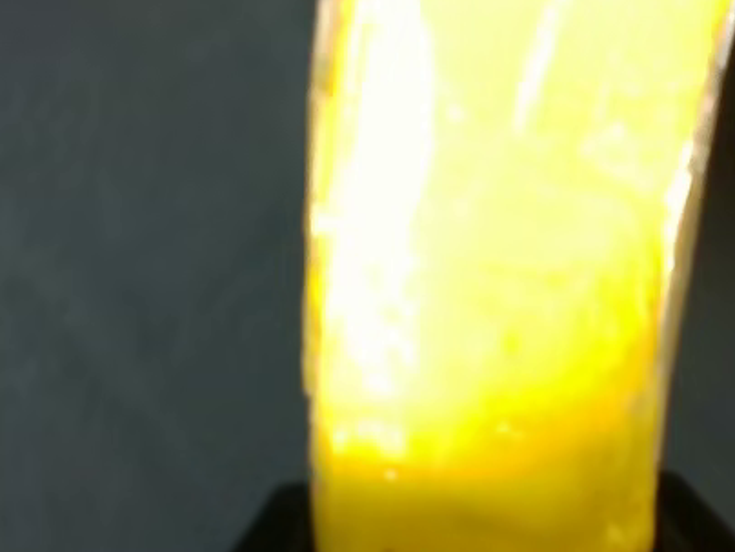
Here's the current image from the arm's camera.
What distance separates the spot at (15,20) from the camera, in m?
0.280 m, roughly.

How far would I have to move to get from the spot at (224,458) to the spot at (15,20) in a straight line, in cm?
About 12.4 cm.

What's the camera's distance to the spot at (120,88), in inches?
Looks like 11.1 in.

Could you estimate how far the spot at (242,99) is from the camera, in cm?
28.2 cm from the camera.

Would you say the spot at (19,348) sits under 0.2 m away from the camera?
no

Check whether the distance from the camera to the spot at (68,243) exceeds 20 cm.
yes

